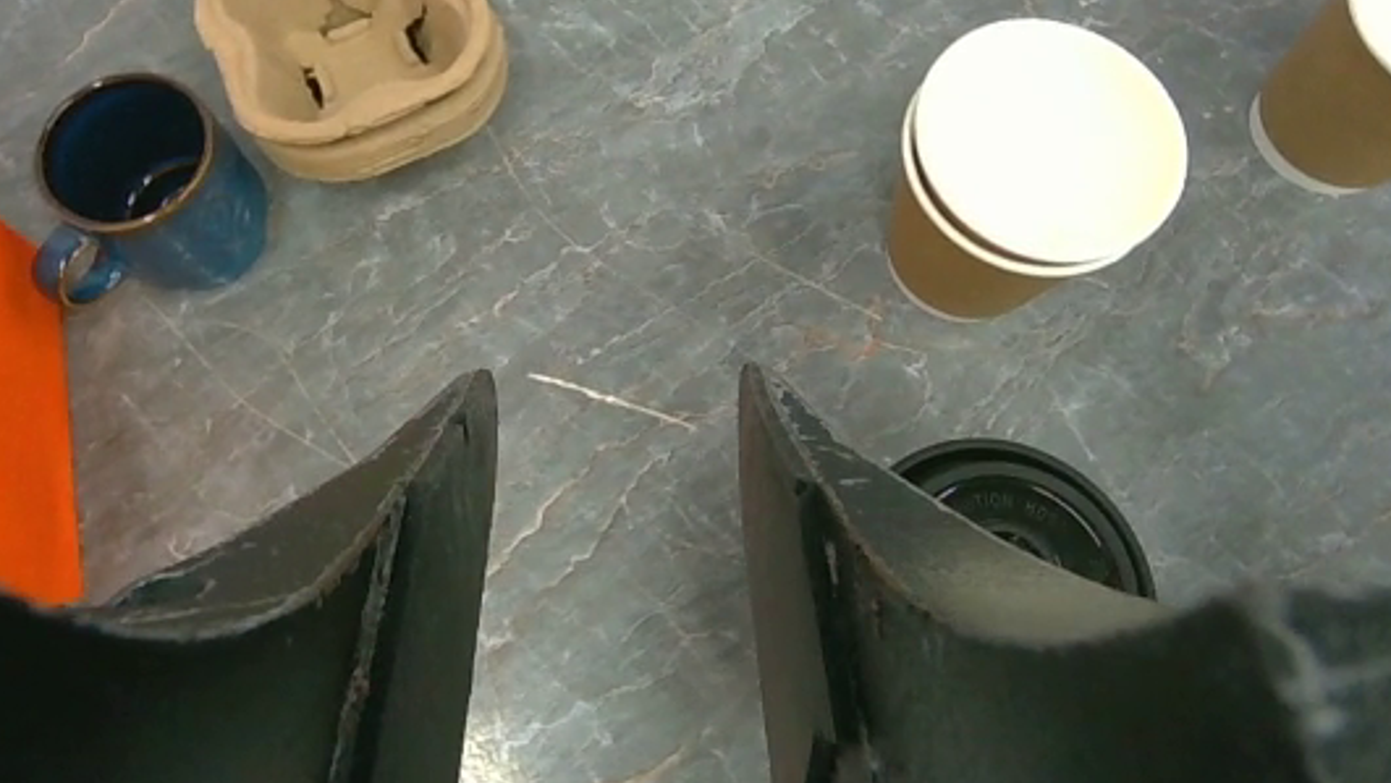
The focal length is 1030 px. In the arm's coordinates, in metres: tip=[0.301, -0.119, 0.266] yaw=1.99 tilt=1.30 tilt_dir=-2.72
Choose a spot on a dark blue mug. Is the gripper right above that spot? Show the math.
Dark blue mug: at (145, 124)
Going straight down, the gripper lands at: (637, 593)
Gap right in the picture ≈ -0.184 m
Gap up in the picture ≈ 0.163 m
Picture right, in the arm's axes = (cos(yaw), sin(yaw)) = (cos(1.99), sin(1.99)) = (-0.407, 0.913)
Picture up, in the arm's axes = (-sin(yaw), cos(yaw)) = (-0.913, -0.407)
Move = gap right × picture right + gap up × picture up = -0.184 × (-0.407, 0.913) + 0.163 × (-0.913, -0.407) = (-0.074, -0.234) m
New position = tip + move = (0.301, -0.119) + (-0.074, -0.234) = (0.227, -0.353) m
Length of the move = √((-0.074)² + (-0.234)²) = 0.245 m
Lined up (within 0.02 m)? 0.245 ≥ 0.02, so no
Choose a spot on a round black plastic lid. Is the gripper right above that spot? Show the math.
Round black plastic lid: at (1022, 496)
Going straight down, the gripper lands at: (637, 593)
Gap right in the picture ≈ 0.111 m
Gap up in the picture ≈ 0.014 m
Picture right, in the arm's axes = (cos(yaw), sin(yaw)) = (cos(1.99), sin(1.99)) = (-0.407, 0.913)
Picture up, in the arm's axes = (-sin(yaw), cos(yaw)) = (-0.913, -0.407)
Move = gap right × picture right + gap up × picture up = 0.111 × (-0.407, 0.913) + 0.014 × (-0.913, -0.407) = (-0.058, 0.096) m
New position = tip + move = (0.301, -0.119) + (-0.058, 0.096) = (0.243, -0.023) m
Length of the move = √((-0.058)² + 0.096²) = 0.112 m
Lined up (within 0.02 m)? 0.112 ≥ 0.02, so no
